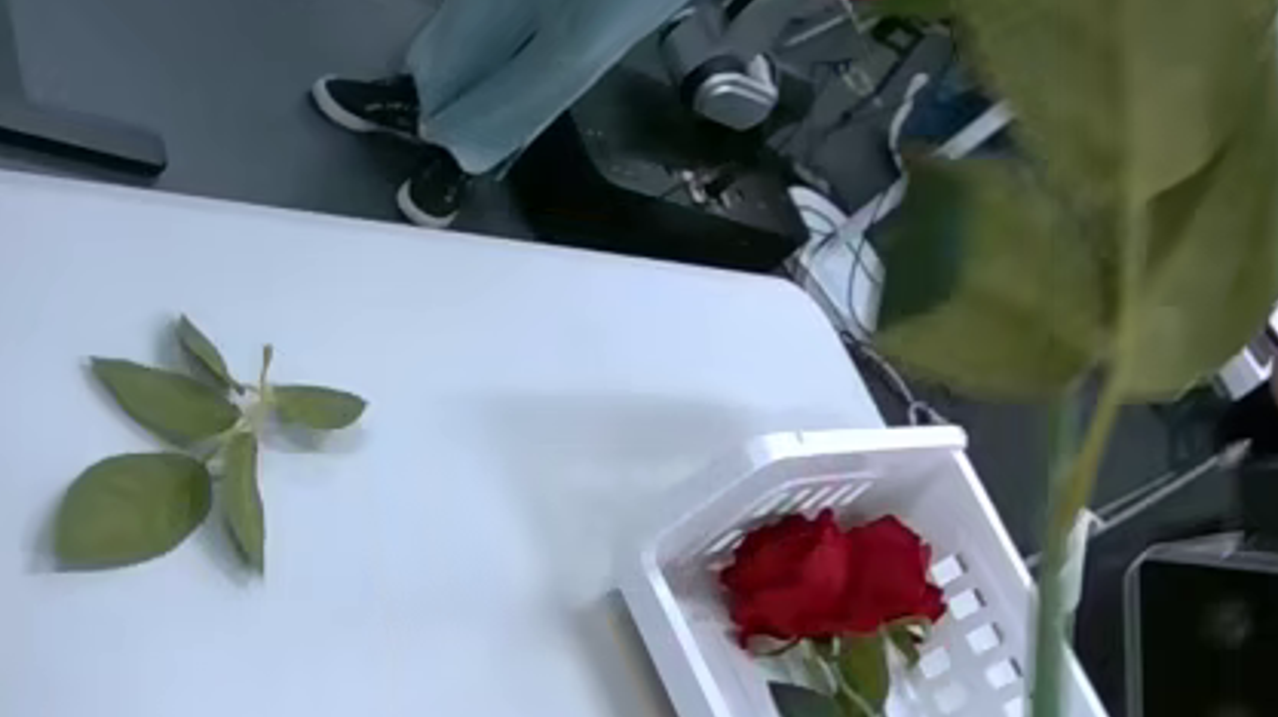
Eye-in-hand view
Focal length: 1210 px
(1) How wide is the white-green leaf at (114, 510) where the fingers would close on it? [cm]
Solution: 5.5 centimeters
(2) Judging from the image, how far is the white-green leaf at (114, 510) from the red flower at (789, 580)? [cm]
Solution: 34.6 centimeters
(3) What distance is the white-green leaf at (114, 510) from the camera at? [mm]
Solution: 455 millimeters
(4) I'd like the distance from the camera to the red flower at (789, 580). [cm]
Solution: 66.4 centimeters
